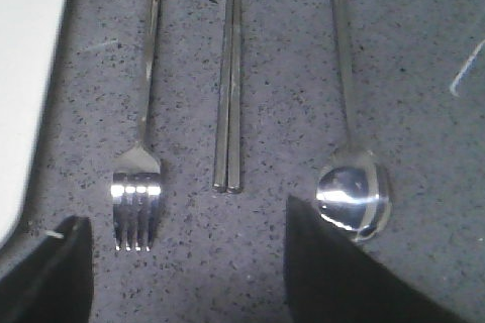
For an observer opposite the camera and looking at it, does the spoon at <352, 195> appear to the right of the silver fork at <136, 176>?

no

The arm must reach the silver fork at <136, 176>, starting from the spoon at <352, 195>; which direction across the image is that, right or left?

left

